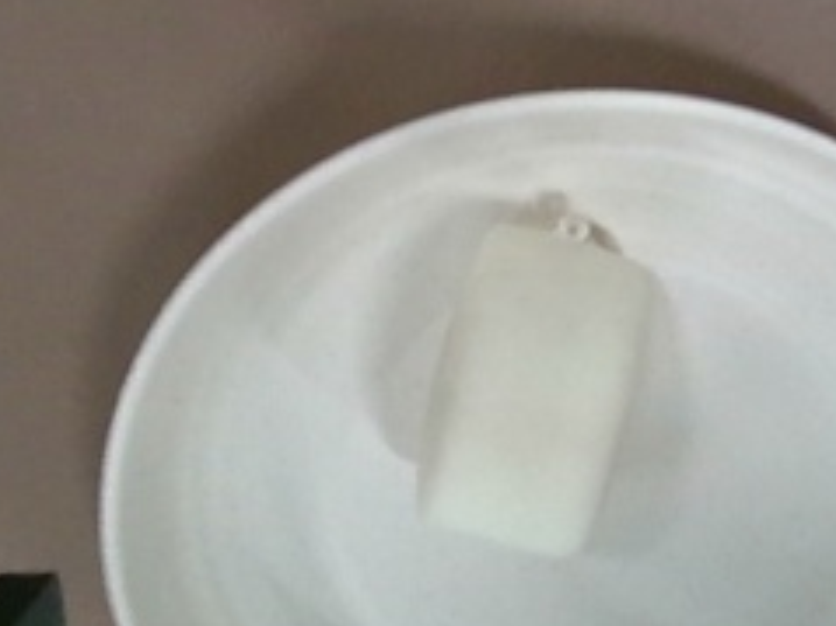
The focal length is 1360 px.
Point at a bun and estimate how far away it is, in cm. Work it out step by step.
Location: (543, 379)
Edges: (484, 541), (590, 222)
Span in the image = sqrt((590 - 484)**2 + (541 - 222)**2) = 336 px
True span ~ 6.3 cm
Depth = focal length * true span / span in the image = 1360 * 6.3 / 336 = 25.5 cm
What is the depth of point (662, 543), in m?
0.298
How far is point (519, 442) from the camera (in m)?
0.242
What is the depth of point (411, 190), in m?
0.262
